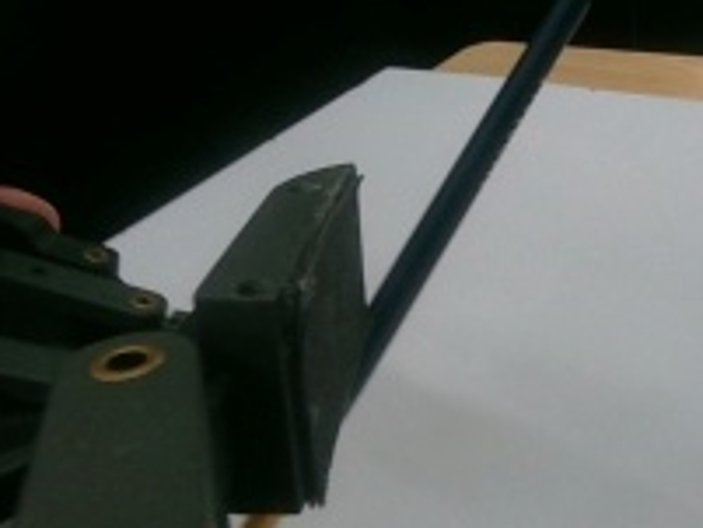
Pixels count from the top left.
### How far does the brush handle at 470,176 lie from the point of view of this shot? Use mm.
134 millimeters.

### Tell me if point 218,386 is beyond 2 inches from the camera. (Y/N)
Y.

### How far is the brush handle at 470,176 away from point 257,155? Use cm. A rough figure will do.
43 centimeters.

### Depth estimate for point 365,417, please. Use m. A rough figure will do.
0.31 meters.

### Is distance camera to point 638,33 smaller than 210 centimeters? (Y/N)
Y.

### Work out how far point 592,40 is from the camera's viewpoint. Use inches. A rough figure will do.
58 inches.

